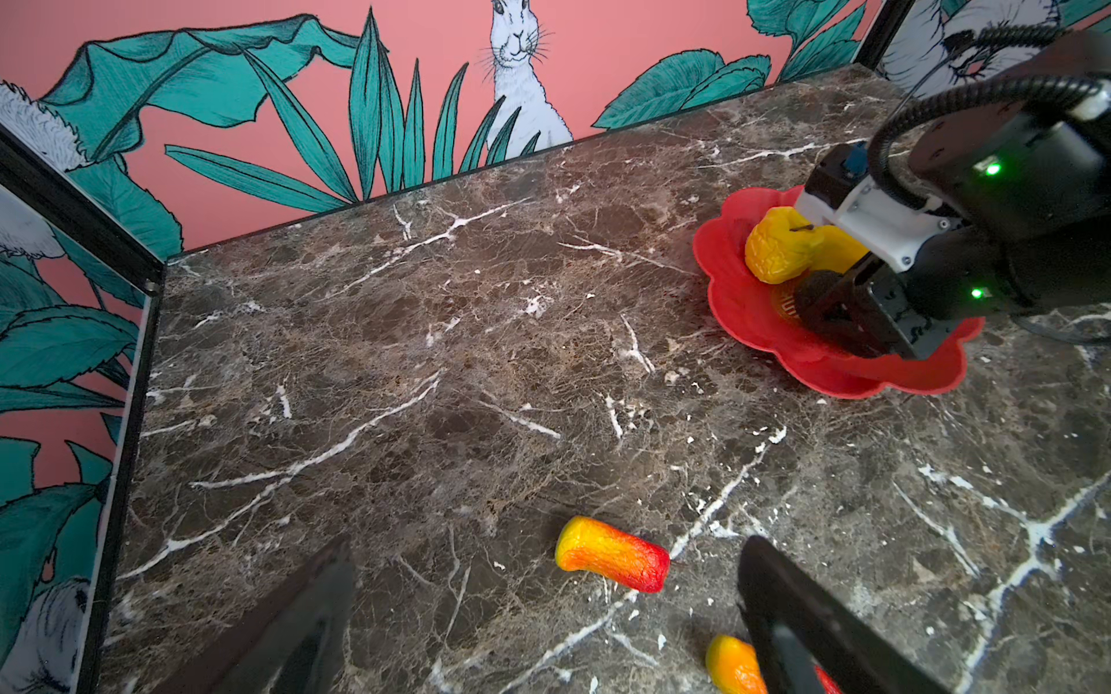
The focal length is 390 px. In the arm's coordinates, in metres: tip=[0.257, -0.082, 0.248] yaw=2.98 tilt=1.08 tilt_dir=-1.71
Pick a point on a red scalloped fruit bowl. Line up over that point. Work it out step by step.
Red scalloped fruit bowl: at (746, 302)
Where the gripper would land: (557, 607)
Error right in the image ≈ 0.199 m
Error up in the image ≈ 0.239 m
Image right, in the arm's axes = (cos(yaw), sin(yaw)) = (cos(2.98), sin(2.98)) = (-0.987, 0.161)
Image up, in the arm's axes = (-sin(yaw), cos(yaw)) = (-0.161, -0.987)
Move = error right · image right + error up · image up = 0.199 · (-0.987, 0.161) + 0.239 · (-0.161, -0.987) = (-0.235, -0.204) m
Goal = tip + move = (0.257, -0.082) + (-0.235, -0.204) = (0.022, -0.286) m
Length of the move = √((-0.235)² + (-0.204)²) = 0.311 m
Lined up before moving (within 0.02 m)? 0.311 ≥ 0.02, so no
